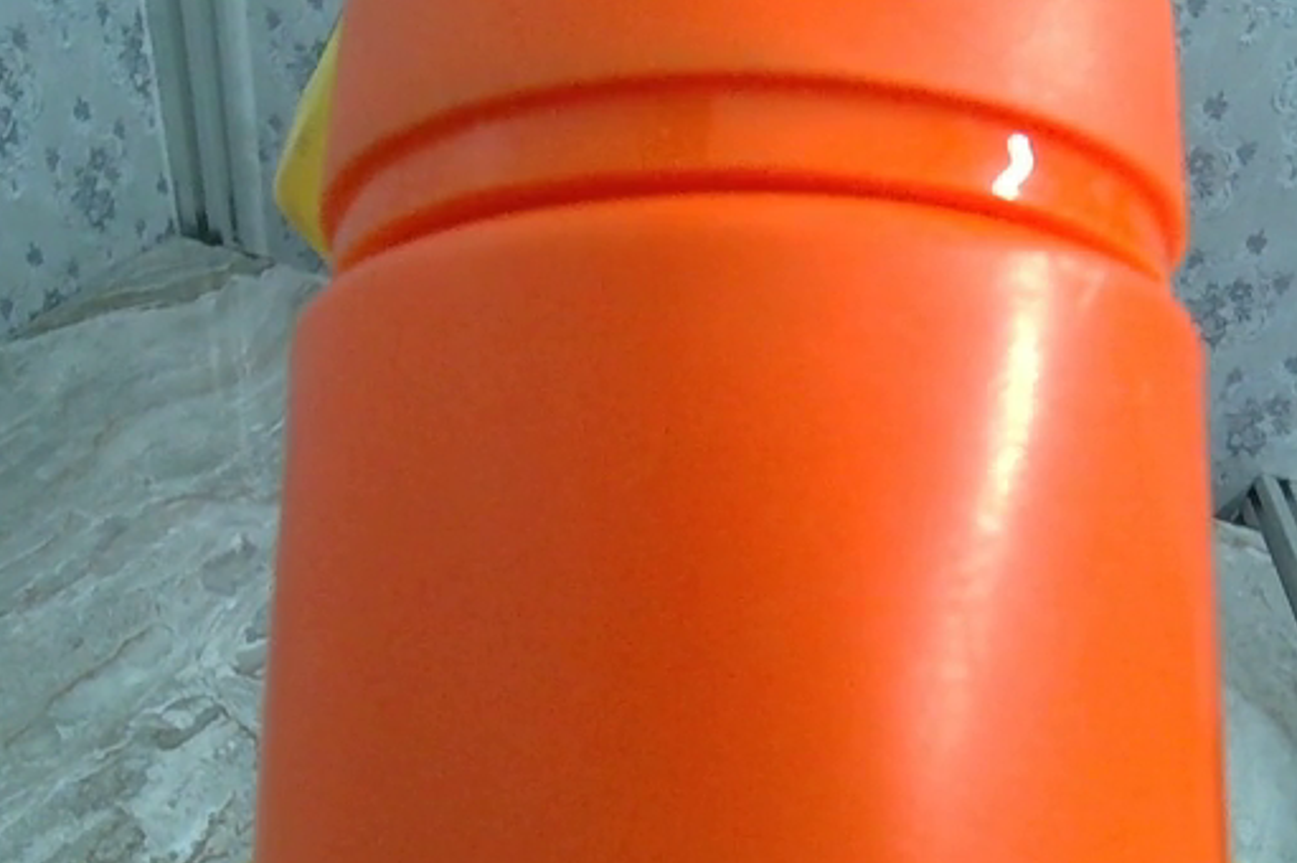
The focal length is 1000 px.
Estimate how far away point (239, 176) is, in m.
0.664
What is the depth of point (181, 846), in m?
0.327
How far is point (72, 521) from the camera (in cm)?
42.6
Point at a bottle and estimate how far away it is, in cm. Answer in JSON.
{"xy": [742, 597], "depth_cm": 4.6}
